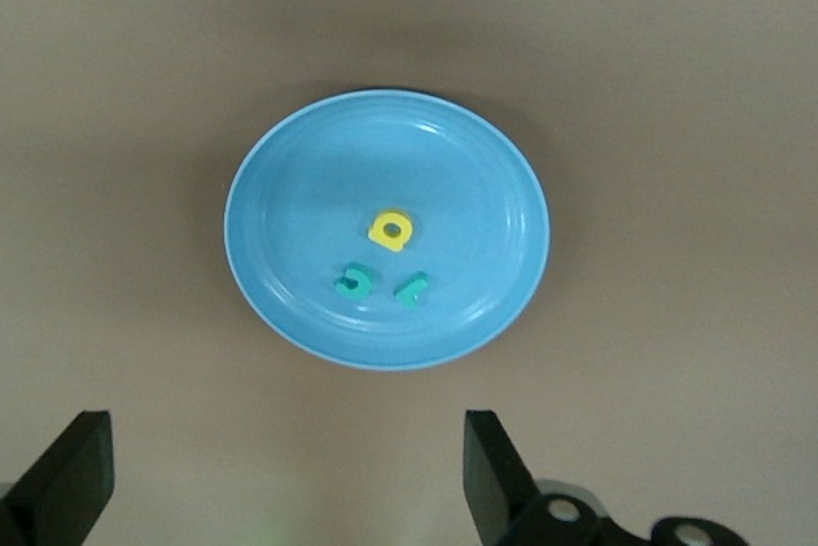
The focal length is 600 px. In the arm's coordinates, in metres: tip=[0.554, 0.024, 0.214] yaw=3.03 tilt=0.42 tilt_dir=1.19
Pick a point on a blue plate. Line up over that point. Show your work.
Blue plate: at (356, 155)
Spot straight below the gripper: (351, 128)
Error right in the picture: about 0.003 m
Error up in the picture: about -0.019 m
Picture right, in the arm's axes = (cos(yaw), sin(yaw)) = (cos(3.03), sin(3.03)) = (-0.994, 0.111)
Picture up, in the arm's axes = (-sin(yaw), cos(yaw)) = (-0.111, -0.994)
Move = error right * picture right + error up * picture up = 0.003 * (-0.994, 0.111) + (-0.019) * (-0.111, -0.994) = (-0.001, 0.019) m
New position = tip + move = (0.554, 0.024) + (-0.001, 0.019) = (0.553, 0.043) m
Distance to move = sqrt((-0.001)^2 + 0.019^2) = 0.019 m
Lined up before the move (within 0.02 m)? 0.019 < 0.02, so yes
